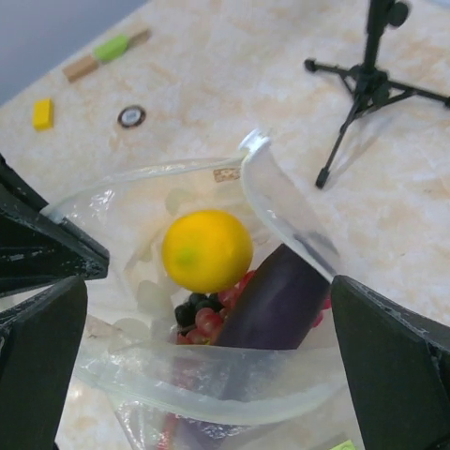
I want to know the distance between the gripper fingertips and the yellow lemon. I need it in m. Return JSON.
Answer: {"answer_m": 0.127}
